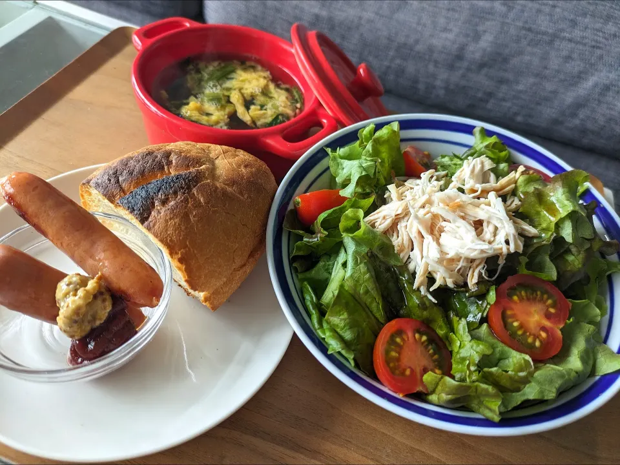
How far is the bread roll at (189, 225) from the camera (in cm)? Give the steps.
Edge pixels: (100, 167), (240, 284)
Actual size ≈ 9.5 cm
Size in the image = sqrt((240 - 100)^2 + (284 - 167)^2) = 182 px
Focal length ≈ 520 px
Distance from the camera = focal length * actual size / size in the image = 520 * 9.5 / 182 = 27.1 cm
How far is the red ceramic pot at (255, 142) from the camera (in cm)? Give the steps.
Edge pixels: (132, 66), (338, 127)
Actual size ≈ 14.4 cm
Size in the image = sqrt((338 - 132)^2 + (127 - 66)^2) = 215 px
Distance from the camera = focal length * actual size / size in the image = 520 * 14.4 / 215 = 34.8 cm
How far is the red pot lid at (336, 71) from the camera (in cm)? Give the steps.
Edge pixels: (299, 23), (368, 119)
Actual size ≈ 7.7 cm
Size in the image = sqrt((368 - 299)^2 + (119 - 23)^2) = 118 px
Distance from the camera = focal length * actual size / size in the image = 520 * 7.7 / 118 = 33.9 cm
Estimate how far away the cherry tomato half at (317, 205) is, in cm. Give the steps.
Edge pixels: (297, 217), (339, 189)
Actual size ≈ 2.8 cm
Size in the image = sqrt((339 - 297)^2 + (217 - 189)^2) = 50 px
Distance from the camera = focal length * actual size / size in the image = 520 * 2.8 / 50 = 29.1 cm
